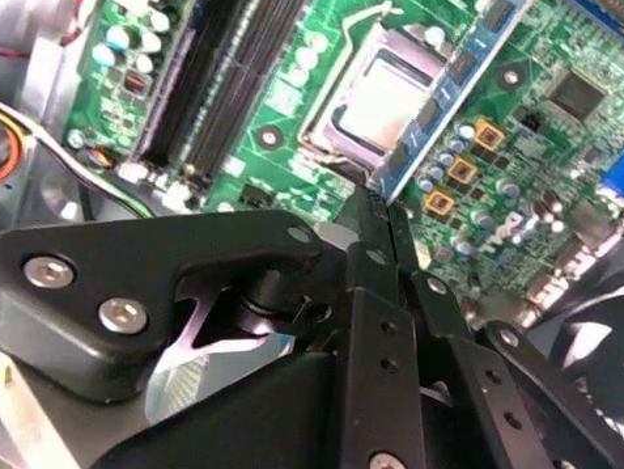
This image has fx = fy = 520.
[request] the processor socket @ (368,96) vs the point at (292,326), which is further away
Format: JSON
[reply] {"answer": "processor socket @ (368,96)"}
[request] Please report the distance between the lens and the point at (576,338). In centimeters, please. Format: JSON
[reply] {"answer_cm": 21.0}
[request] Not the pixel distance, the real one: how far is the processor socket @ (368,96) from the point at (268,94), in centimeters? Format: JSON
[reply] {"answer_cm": 4.2}
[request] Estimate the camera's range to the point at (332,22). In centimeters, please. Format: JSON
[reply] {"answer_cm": 20.8}
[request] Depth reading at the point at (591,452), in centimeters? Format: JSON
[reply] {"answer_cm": 9.4}
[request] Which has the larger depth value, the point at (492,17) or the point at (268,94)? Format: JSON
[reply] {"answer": "point at (268,94)"}
